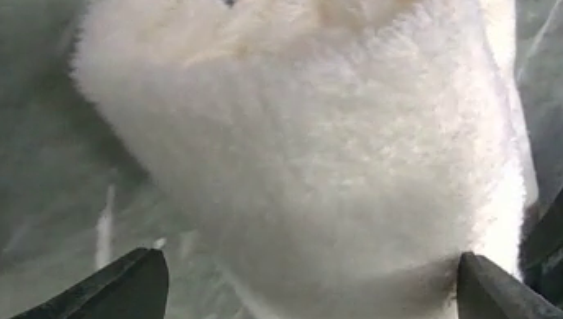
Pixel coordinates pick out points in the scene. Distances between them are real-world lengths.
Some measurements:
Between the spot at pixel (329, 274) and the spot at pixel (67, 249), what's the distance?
6.7 centimetres
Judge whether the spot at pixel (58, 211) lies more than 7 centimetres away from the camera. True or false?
true
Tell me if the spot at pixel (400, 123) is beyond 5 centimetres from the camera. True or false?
true
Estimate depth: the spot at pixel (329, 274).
13.0 centimetres
